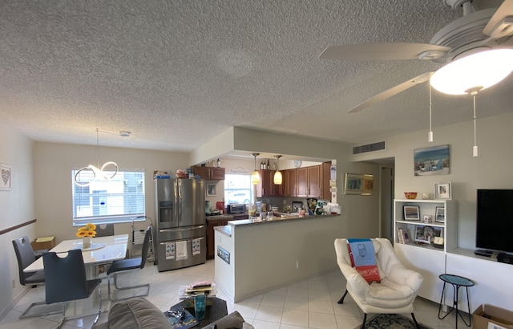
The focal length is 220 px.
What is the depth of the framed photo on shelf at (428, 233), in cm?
322.7
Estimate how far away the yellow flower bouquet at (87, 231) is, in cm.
325.6
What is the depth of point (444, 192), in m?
3.13
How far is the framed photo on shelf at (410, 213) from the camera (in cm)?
340.8
